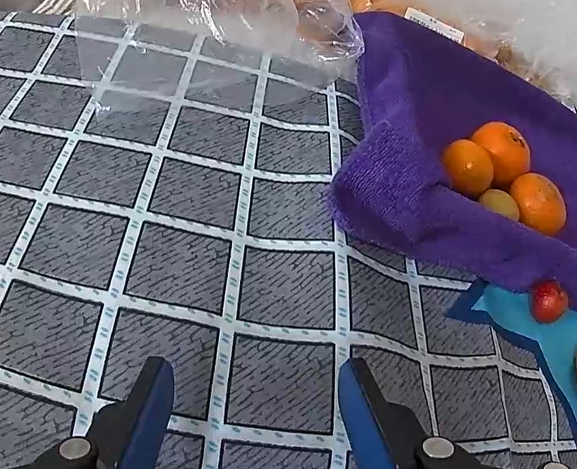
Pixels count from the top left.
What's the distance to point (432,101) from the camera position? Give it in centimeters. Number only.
28.7
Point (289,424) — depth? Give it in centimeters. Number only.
13.2
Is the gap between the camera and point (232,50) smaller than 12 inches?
Yep.
